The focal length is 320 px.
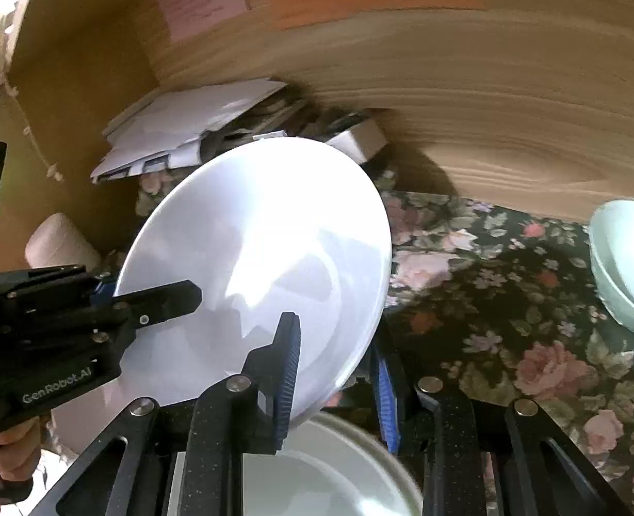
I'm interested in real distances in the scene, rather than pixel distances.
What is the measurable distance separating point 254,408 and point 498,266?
9.99 inches

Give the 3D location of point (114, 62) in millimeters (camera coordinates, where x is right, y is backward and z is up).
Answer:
(-304, -334, 283)

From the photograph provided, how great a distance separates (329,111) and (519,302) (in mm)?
244

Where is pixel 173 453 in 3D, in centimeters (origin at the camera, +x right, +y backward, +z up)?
(-3.9, -6.8, -5.3)

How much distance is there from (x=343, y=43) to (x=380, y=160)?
125 mm

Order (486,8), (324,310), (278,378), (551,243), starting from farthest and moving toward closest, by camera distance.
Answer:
1. (551,243)
2. (486,8)
3. (324,310)
4. (278,378)

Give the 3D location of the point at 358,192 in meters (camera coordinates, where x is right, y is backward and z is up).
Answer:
(0.017, -0.127, 0.027)

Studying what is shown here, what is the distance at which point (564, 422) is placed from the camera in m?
0.145

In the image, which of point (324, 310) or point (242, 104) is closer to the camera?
point (324, 310)

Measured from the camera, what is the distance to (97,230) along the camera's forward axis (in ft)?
1.210

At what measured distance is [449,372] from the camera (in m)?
0.203

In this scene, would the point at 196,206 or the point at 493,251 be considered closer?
the point at 196,206

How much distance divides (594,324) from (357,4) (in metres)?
0.340

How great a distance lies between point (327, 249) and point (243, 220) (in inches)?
2.22

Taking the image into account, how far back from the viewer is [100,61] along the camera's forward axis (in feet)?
1.028

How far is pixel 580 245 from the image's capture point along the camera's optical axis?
23.3cm

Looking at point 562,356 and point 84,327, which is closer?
point 84,327

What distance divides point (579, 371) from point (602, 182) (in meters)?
0.186

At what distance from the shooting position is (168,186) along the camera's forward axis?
0.310 m

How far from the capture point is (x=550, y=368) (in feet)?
0.575

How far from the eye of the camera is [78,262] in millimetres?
308

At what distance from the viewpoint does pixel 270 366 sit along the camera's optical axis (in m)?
0.088

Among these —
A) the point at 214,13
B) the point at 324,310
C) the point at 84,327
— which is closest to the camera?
the point at 84,327
